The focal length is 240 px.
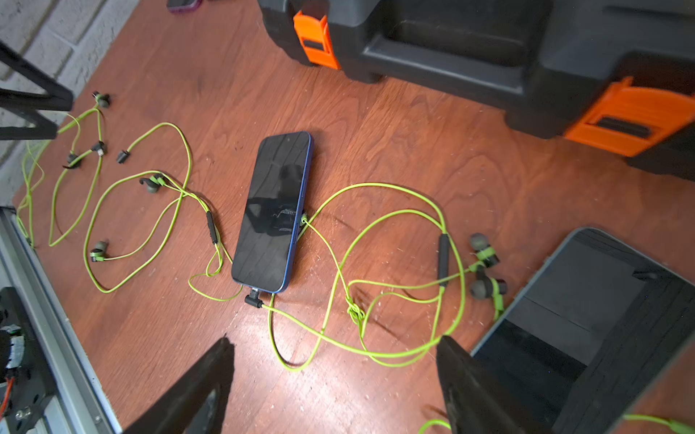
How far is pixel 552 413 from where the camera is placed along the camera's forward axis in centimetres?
14.6

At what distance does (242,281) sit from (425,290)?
6.37 inches

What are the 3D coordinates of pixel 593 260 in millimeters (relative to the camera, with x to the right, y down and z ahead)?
(164, 28, 155)

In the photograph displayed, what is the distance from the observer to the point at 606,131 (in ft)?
0.460

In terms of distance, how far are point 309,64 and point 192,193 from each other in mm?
191

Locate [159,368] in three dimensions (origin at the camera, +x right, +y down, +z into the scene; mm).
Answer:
(-183, 151, 254)

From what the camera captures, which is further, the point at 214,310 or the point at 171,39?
the point at 171,39

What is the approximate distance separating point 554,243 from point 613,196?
0.152 feet

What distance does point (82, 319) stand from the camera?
309mm

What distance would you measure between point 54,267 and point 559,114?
0.589 meters

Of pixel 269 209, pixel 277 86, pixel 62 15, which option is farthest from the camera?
pixel 62 15

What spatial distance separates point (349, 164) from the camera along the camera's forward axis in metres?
0.231

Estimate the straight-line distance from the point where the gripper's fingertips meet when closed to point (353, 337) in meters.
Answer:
0.112

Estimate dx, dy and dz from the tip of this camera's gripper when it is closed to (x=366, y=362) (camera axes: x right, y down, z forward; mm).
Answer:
(24, 59, 96)

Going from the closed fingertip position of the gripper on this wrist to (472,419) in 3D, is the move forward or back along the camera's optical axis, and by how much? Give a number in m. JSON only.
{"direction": "back", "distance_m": 0.019}

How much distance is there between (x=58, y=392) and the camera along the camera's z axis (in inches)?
11.44

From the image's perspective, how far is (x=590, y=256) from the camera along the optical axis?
0.156m

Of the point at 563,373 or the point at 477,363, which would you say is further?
the point at 563,373

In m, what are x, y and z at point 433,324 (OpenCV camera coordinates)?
(0.073, 0.078, 0.181)

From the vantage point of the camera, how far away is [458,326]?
6.95 inches

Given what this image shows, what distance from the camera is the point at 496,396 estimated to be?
2.76 inches

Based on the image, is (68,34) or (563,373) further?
(68,34)

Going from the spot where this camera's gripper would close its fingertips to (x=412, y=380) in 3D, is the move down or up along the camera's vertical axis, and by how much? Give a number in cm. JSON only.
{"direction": "down", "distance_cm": 6.4}

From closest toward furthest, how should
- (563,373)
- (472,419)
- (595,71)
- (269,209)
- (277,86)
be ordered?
(472,419)
(595,71)
(563,373)
(269,209)
(277,86)

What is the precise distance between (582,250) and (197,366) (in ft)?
0.724

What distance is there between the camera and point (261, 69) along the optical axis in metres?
0.295

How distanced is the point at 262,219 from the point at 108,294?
0.781ft
